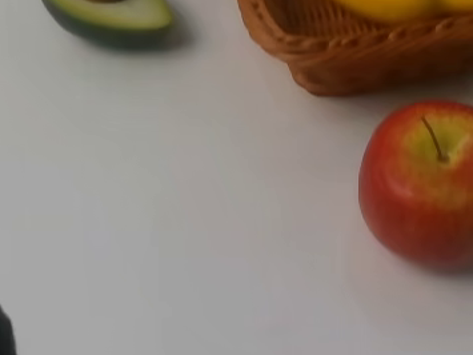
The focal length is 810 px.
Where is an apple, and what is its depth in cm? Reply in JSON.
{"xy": [444, 167], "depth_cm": 38.0}
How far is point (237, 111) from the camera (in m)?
0.486
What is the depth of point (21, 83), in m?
0.498
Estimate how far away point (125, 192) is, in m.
0.450
